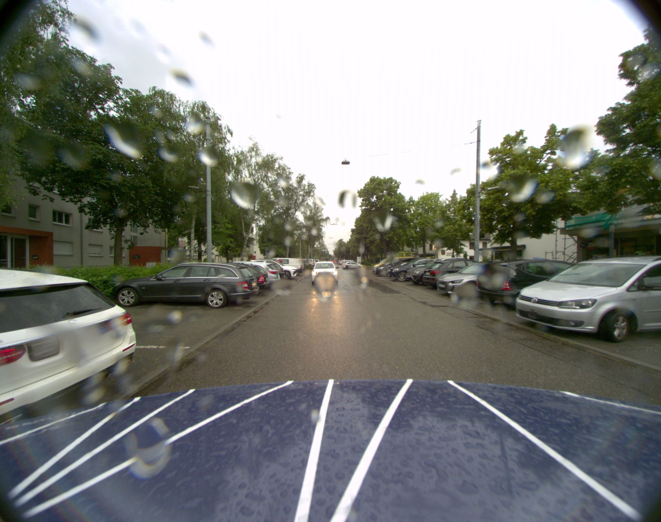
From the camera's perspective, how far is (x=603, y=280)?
230 inches

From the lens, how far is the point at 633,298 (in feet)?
14.5

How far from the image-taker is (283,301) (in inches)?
387

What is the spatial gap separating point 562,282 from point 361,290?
26.8ft

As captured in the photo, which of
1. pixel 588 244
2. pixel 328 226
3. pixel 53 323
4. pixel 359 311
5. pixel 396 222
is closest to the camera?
pixel 53 323

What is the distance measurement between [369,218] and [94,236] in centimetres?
3226

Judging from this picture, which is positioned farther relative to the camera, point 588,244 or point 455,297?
point 588,244

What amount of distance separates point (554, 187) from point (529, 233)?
13.1 feet

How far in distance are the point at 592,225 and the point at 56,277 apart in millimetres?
30347

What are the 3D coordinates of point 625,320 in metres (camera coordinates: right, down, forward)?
(5.70, 1.10, 4.51)

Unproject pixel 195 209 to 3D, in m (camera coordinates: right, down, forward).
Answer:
(-10.09, -4.03, 17.16)

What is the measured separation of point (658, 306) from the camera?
14.5ft

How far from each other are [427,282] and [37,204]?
29.4m

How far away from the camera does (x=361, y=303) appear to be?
8.85 metres

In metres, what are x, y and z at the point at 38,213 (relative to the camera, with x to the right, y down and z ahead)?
(-23.31, -3.99, 18.44)

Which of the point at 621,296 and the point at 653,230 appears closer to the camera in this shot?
the point at 621,296

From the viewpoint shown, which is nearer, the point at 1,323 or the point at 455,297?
the point at 1,323

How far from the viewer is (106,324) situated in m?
2.76

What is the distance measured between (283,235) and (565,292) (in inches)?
1355

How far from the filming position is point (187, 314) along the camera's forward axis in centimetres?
723

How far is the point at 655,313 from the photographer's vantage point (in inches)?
173

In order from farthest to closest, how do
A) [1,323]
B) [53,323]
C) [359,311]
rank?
[359,311] → [53,323] → [1,323]

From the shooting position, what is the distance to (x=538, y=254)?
26657 millimetres
